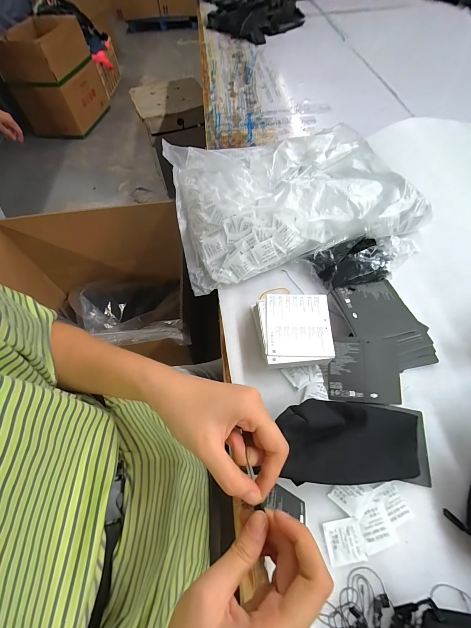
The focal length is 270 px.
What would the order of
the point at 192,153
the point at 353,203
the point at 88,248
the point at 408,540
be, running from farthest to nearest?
the point at 88,248
the point at 192,153
the point at 353,203
the point at 408,540

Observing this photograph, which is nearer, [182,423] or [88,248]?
[182,423]

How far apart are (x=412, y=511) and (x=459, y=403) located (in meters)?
0.166

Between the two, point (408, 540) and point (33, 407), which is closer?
point (33, 407)

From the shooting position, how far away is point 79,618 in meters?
0.209

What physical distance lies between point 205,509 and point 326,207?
1.652ft

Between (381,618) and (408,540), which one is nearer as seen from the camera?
(381,618)

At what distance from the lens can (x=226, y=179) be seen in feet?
1.722

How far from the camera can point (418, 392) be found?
390 millimetres

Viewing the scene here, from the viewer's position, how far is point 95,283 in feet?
3.543

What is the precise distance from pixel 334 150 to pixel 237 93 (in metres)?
0.559

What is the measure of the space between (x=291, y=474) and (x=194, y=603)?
5.75 inches

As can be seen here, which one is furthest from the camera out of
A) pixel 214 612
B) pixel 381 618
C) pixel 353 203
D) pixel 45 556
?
pixel 353 203

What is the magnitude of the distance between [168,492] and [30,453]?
0.160m

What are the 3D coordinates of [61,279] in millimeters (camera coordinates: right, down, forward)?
(-691, -138, 1085)

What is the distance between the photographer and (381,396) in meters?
0.380

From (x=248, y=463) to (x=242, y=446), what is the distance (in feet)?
0.042

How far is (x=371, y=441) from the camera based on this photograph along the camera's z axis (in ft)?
0.994

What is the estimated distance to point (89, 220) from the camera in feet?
3.092

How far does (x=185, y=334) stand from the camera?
0.628m

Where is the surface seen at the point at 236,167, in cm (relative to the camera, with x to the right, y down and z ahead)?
(0.2, -29.0, 54.1)

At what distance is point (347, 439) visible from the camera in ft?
0.998

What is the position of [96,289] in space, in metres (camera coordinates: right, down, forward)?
(-0.538, -0.096, 1.059)
